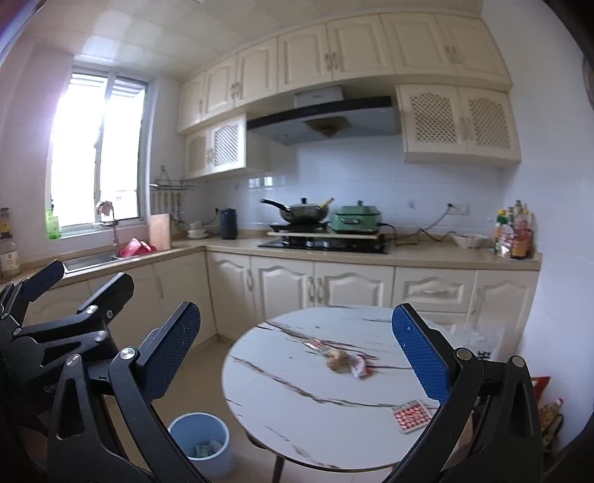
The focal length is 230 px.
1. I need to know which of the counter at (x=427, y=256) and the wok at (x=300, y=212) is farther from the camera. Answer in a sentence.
Of the counter at (x=427, y=256) and the wok at (x=300, y=212), the more remote from the camera is the wok.
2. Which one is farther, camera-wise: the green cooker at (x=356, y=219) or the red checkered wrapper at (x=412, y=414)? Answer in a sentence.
Between the red checkered wrapper at (x=412, y=414) and the green cooker at (x=356, y=219), the one that lies farther from the camera is the green cooker.
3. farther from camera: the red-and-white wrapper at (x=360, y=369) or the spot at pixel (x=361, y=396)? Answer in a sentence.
Of the pair the red-and-white wrapper at (x=360, y=369) and the spot at pixel (x=361, y=396), the one farther out is the red-and-white wrapper at (x=360, y=369).
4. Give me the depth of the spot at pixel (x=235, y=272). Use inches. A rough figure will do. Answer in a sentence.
From the look of it, the spot at pixel (x=235, y=272) is 54 in from the camera.
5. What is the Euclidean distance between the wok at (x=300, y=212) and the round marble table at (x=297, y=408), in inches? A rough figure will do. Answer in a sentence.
In the real scene, the wok at (x=300, y=212) and the round marble table at (x=297, y=408) are separated by 43 in, point to point.
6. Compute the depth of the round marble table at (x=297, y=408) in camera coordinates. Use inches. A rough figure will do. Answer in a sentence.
The range from the camera to the round marble table at (x=297, y=408) is 12 in.
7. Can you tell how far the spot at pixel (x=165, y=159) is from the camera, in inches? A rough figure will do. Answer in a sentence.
The image puts the spot at pixel (x=165, y=159) at a depth of 65 in.
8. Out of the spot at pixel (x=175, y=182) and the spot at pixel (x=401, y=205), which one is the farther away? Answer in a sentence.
Between the spot at pixel (x=175, y=182) and the spot at pixel (x=401, y=205), the greater distance from the camera belongs to the spot at pixel (x=175, y=182).
